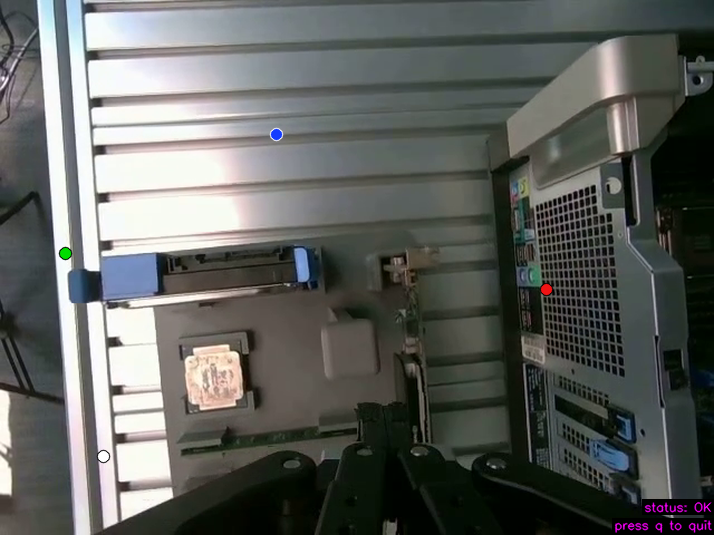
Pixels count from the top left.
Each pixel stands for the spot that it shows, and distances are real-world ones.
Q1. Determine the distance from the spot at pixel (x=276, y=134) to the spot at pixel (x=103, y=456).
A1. 0.303 m

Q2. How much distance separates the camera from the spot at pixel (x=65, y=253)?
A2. 0.359 m

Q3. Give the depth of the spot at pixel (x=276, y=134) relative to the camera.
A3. 0.371 m

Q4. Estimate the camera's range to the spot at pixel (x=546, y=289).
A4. 0.320 m

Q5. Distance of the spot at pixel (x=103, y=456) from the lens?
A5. 0.357 m

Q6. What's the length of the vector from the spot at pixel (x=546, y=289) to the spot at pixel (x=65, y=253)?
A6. 0.381 m

